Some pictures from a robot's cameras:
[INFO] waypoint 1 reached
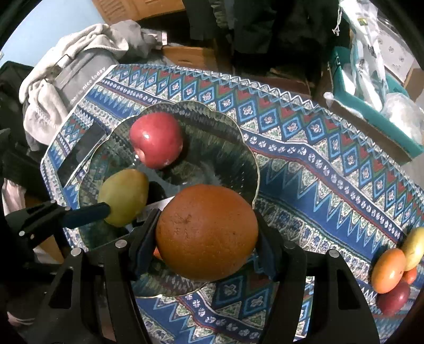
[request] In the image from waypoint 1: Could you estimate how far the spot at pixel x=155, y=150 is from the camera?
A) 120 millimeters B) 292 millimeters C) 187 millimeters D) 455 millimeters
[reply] C
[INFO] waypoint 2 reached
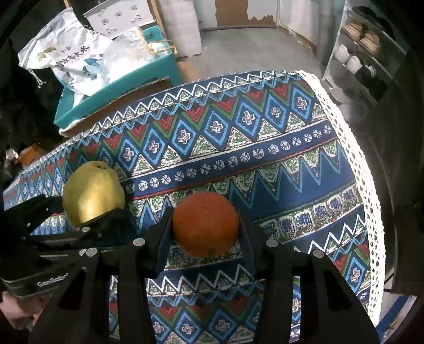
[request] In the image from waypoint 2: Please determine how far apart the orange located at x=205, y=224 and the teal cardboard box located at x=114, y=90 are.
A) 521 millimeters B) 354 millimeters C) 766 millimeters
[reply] B
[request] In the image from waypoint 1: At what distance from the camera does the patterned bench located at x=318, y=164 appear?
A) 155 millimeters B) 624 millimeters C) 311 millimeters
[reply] A
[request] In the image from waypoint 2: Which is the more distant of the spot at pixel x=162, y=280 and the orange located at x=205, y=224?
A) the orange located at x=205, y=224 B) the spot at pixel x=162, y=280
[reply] B
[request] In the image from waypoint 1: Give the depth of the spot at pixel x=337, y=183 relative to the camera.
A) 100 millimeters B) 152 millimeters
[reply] B
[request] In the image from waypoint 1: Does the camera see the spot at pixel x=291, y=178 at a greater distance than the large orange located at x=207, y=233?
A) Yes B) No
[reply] A
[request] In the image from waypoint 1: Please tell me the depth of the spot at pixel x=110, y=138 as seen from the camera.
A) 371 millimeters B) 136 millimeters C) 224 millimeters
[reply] C
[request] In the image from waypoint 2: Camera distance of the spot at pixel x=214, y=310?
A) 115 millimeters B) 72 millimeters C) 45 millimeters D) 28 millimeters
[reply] A
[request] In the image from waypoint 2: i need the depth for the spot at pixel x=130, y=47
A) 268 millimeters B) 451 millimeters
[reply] A
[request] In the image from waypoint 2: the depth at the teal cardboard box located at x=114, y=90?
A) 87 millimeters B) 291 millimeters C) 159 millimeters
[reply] B
